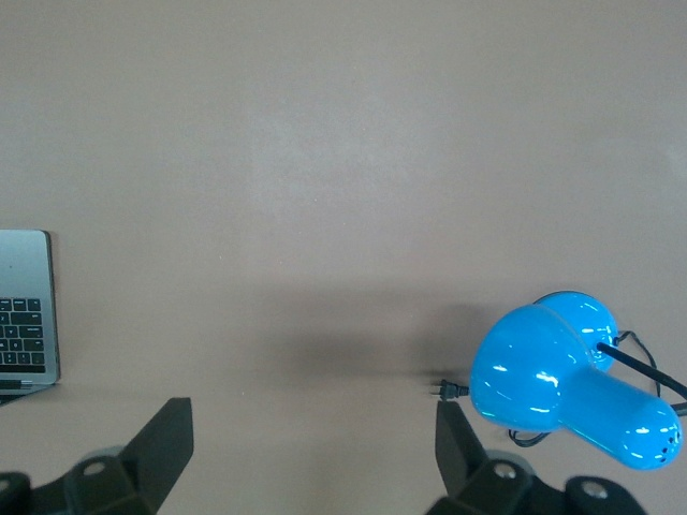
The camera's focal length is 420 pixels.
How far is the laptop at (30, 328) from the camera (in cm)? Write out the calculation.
True size ≈ 22.7 cm
Endpoints: (30, 230), (30, 394)
Size in pixels = 394 − 230 = 164 px
Distance = focal length × true size ÷ size in pixels = 420 × 22.7 ÷ 164 = 58.1 cm
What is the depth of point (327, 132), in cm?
53.4
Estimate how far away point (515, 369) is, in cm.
33.4
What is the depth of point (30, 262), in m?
0.541
